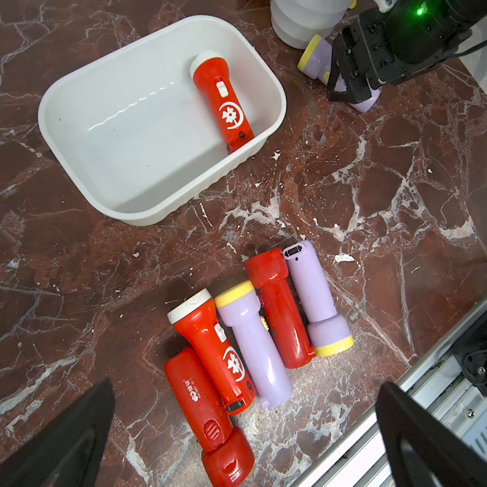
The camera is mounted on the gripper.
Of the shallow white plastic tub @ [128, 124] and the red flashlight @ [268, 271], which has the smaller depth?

red flashlight

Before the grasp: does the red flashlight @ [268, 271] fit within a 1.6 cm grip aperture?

no

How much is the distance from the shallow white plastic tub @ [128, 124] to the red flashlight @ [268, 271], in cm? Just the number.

24.5

